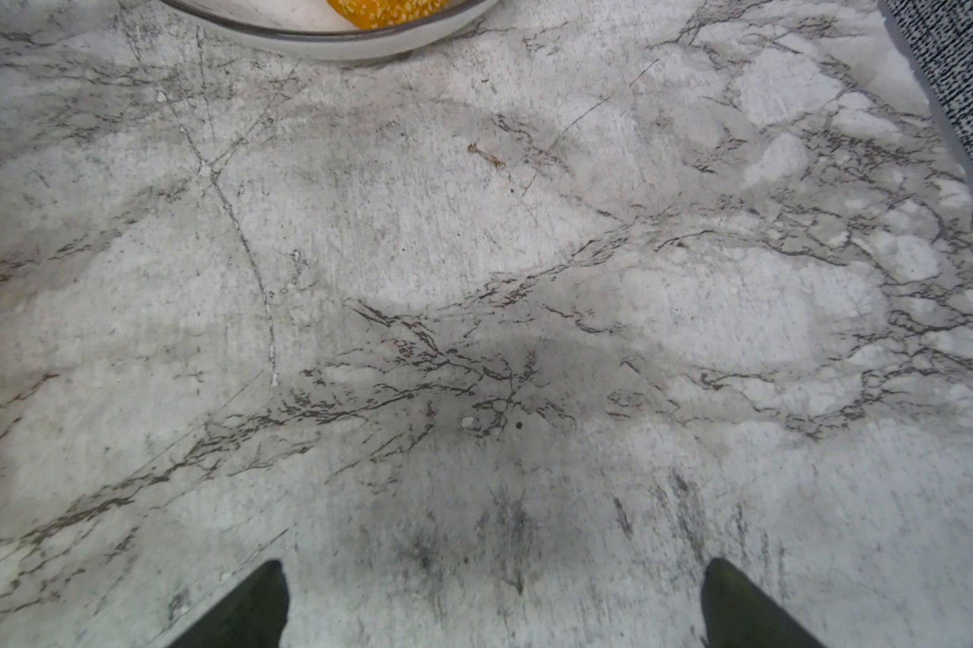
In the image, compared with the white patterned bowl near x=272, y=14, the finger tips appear lower.
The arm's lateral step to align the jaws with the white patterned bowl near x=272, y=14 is 4.2 inches left.
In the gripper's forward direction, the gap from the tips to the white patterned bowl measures 7.0 inches.
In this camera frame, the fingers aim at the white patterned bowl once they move up.
